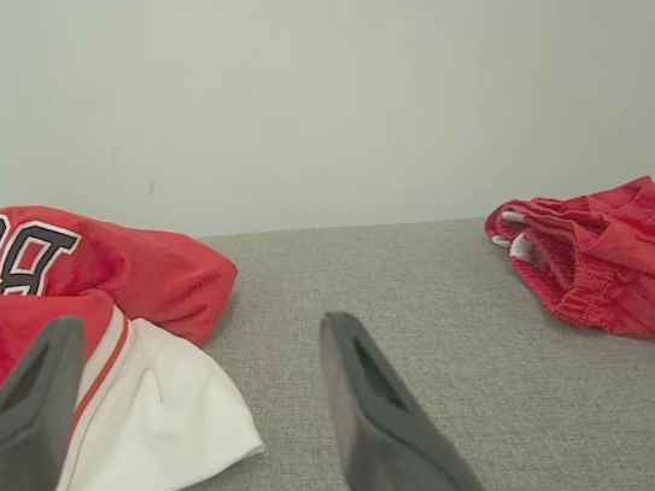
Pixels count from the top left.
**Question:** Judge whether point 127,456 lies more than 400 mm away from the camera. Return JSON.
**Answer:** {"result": false}

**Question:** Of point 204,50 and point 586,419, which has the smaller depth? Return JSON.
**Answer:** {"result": "point 586,419"}

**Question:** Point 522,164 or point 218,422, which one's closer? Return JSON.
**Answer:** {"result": "point 218,422"}

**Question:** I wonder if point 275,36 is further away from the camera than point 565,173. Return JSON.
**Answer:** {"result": false}

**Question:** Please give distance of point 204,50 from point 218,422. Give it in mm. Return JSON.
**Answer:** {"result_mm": 410}

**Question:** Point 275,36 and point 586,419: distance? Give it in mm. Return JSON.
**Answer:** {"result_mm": 419}

